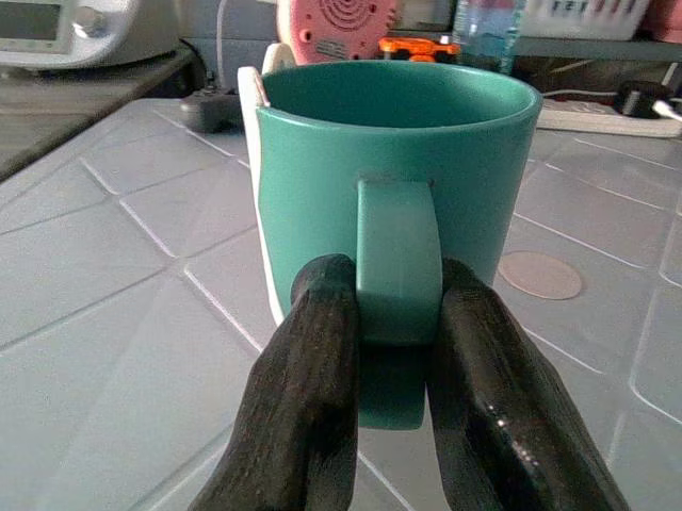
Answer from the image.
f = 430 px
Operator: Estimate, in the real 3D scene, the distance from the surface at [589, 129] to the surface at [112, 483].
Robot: 535mm
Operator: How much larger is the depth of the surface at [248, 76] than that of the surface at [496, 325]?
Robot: 48mm
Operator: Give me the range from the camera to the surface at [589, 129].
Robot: 482mm
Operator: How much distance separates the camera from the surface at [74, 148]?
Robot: 389mm
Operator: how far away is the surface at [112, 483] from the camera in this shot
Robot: 137mm
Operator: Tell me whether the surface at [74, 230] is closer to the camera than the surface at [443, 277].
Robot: Nope
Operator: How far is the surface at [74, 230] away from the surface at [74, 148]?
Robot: 162mm
